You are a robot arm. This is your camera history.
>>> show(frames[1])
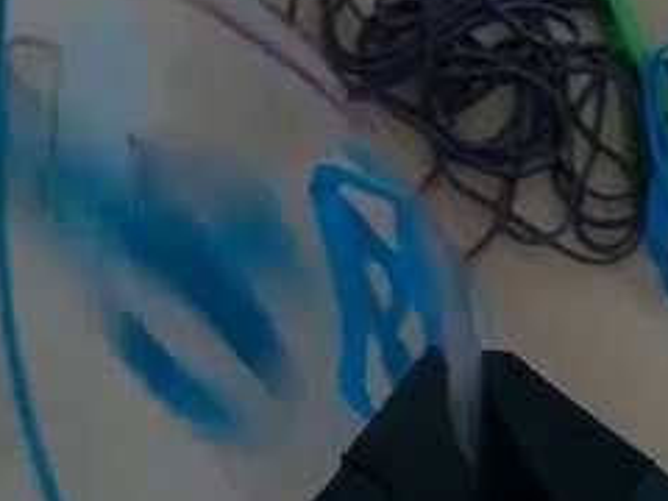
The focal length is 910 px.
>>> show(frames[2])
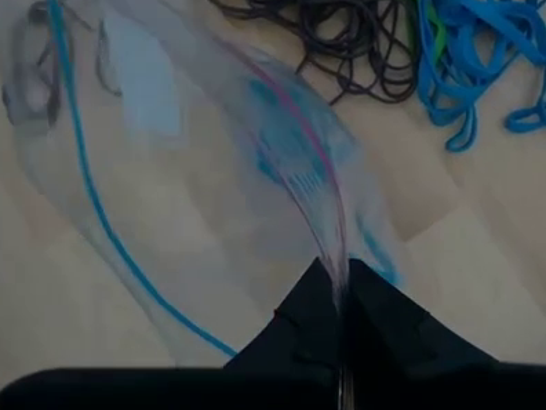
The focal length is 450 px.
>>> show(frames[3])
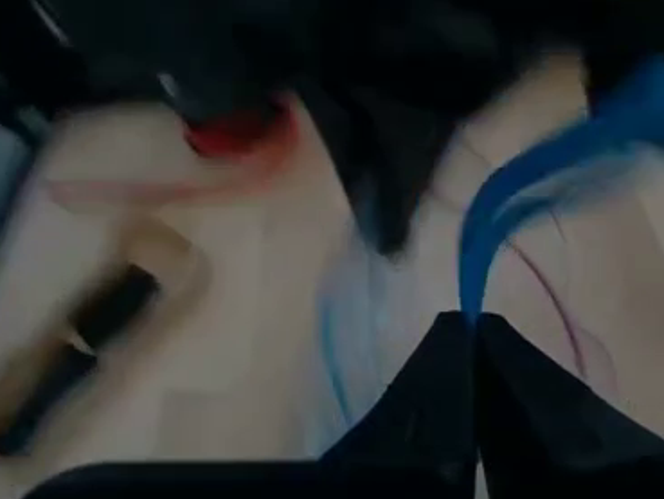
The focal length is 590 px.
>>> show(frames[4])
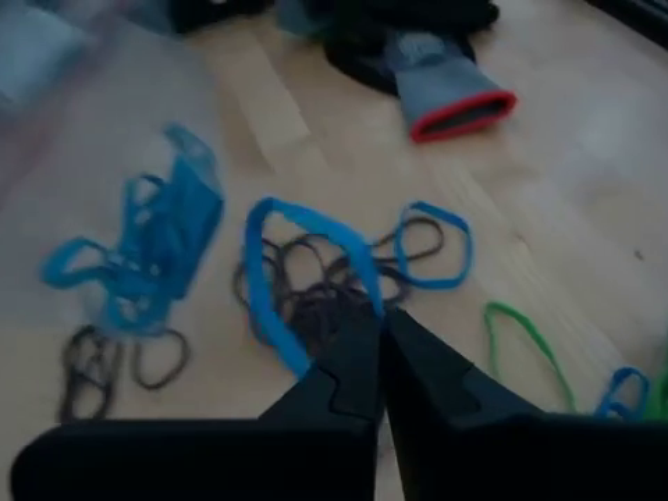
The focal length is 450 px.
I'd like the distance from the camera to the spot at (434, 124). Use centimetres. 34.9
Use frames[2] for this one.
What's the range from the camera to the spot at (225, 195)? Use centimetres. 25.2
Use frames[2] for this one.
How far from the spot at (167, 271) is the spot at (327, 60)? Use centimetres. 15.0
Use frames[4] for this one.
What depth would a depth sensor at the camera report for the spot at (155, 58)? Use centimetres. 47.5
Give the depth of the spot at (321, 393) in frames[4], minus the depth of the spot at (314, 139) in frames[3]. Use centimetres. -32.4
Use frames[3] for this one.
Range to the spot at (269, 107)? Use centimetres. 40.3
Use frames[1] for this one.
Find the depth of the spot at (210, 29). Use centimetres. 29.4
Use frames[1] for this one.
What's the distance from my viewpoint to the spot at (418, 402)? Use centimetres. 8.7
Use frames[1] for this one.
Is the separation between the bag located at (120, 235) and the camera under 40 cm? yes
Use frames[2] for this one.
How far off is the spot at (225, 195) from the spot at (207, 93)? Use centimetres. 5.9
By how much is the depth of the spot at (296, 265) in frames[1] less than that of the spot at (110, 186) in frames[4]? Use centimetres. 10.1
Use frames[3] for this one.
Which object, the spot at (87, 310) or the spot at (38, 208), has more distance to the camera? spot at (38, 208)
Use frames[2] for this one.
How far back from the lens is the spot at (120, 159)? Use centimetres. 25.7
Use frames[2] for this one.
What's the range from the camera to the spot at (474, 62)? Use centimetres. 23.7
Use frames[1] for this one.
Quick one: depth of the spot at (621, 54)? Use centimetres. 28.2
